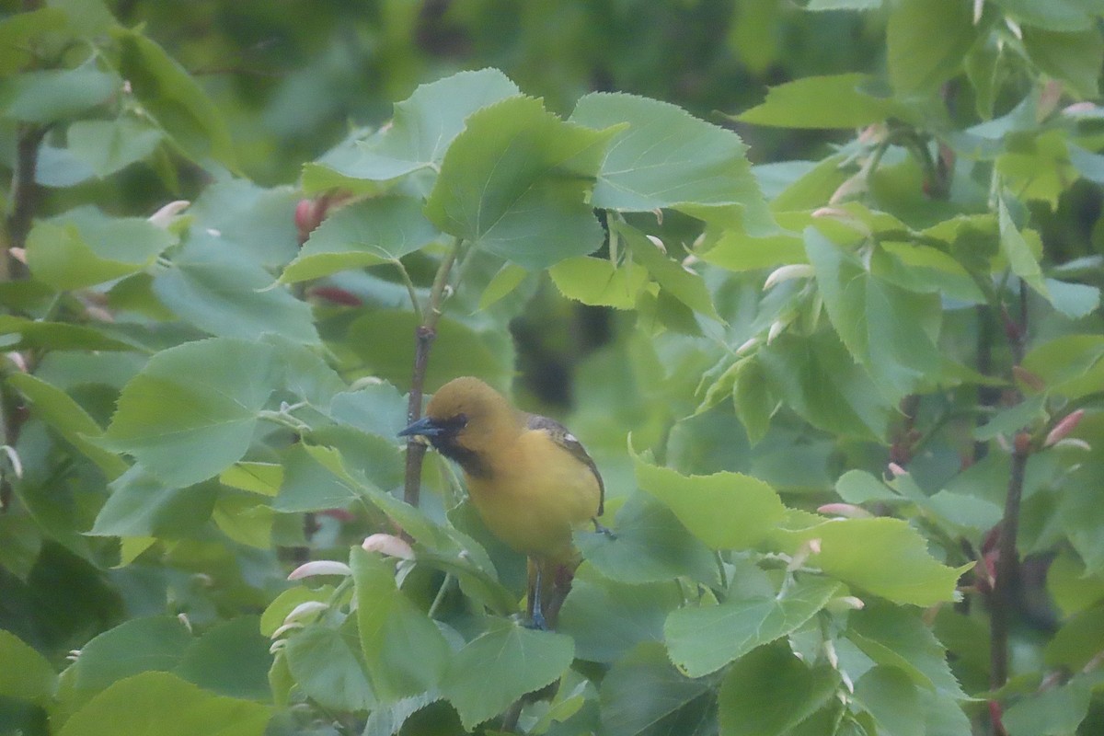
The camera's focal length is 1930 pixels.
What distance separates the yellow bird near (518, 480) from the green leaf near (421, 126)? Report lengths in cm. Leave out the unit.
14.0
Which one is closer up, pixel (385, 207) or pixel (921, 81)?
pixel (385, 207)
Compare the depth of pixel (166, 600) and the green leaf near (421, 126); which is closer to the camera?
green leaf near (421, 126)
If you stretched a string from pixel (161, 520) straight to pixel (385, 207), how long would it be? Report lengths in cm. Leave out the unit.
12.6
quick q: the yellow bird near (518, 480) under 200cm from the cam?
Yes.
